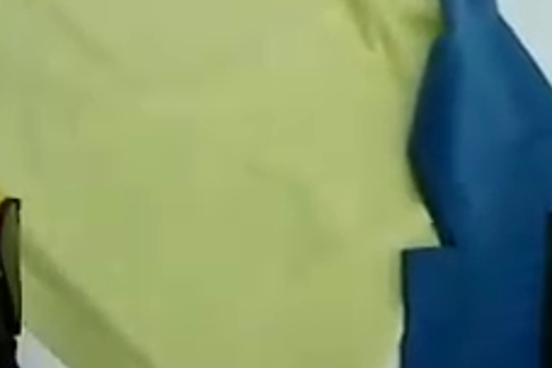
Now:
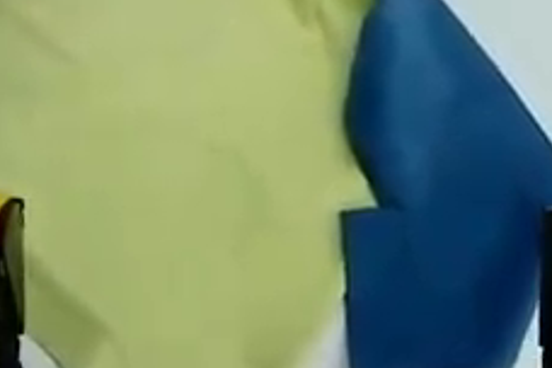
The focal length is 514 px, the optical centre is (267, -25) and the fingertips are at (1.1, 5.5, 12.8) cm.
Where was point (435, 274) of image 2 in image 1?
[493, 319]
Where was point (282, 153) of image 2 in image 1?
[338, 182]
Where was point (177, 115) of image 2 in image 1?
[232, 136]
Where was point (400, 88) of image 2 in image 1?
[467, 120]
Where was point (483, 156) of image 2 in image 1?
[545, 194]
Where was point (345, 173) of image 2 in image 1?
[407, 208]
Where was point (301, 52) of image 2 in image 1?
[362, 73]
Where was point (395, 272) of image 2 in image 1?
[454, 316]
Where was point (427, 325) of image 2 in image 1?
out of view
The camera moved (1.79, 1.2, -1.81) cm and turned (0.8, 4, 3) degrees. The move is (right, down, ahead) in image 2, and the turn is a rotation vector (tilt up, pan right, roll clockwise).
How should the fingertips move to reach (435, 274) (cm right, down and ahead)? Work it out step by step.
In image 1: (493, 319)
Lens distortion: too large to triangulate
Estimated depth ≈ 19.4 cm
Right of the camera ≈ 7.5 cm
Down from the camera ≈ 13.4 cm
From the fingertips = (right, down, depth) − fingertips = (7.5, 13.4, 19.4) − (1.1, 5.5, 12.8) = (6.4, 7.9, 6.6) cm
If I closed now, would that point be between the fingertips? no
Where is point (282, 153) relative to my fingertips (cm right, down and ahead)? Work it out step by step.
In image 1: (338, 182)
Lens distortion: too large to triangulate
Estimated depth ≈ 25.3 cm
Right of the camera ≈ 0.7 cm
Down from the camera ≈ 9.1 cm
From the fingertips = (right, down, depth) − fingertips = (0.7, 9.1, 25.3) − (1.1, 5.5, 12.8) = (-0.4, 3.6, 12.5) cm
If I closed now, would that point be between the fingertips? no
